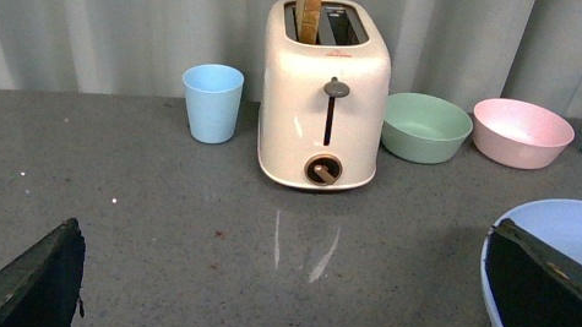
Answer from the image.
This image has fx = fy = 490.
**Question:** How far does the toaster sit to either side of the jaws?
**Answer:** The left-right offset of the toaster with respect to the end effector is 7.4 cm to the right.

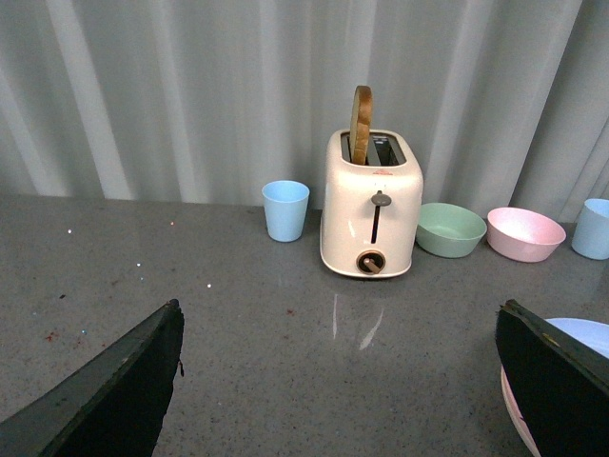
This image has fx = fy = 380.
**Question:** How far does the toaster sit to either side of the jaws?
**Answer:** The left-right offset of the toaster with respect to the end effector is 7.5 cm to the right.

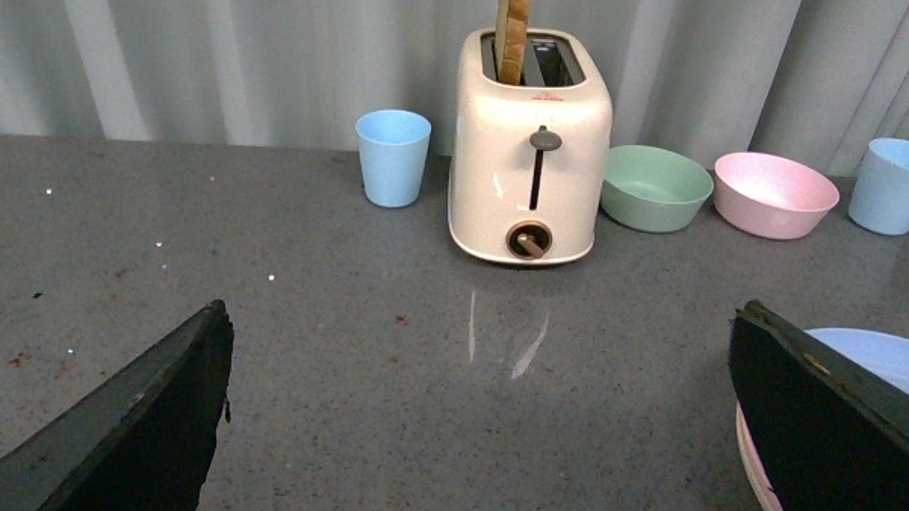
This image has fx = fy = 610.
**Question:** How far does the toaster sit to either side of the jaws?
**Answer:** The left-right offset of the toaster with respect to the end effector is 7.8 cm to the right.

